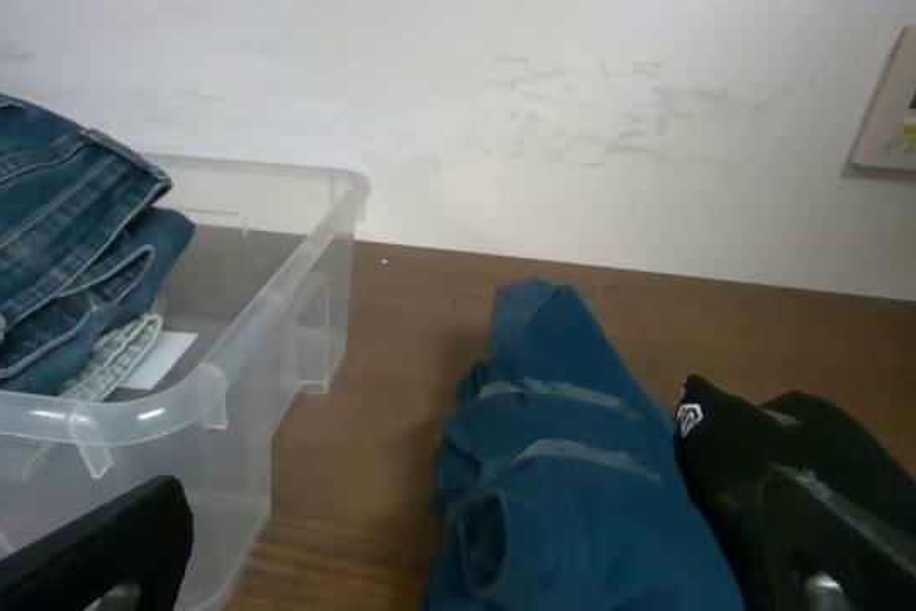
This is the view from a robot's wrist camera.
Q: To remove the part of the larger black garment at (798, 433) from the shot by discarding one half, left or right, which half goes?
A: Right
Q: Someone sees this photo directly on a screen. Which half, right or left, should they look at to find the part of the container at (24, 457)?
A: Left
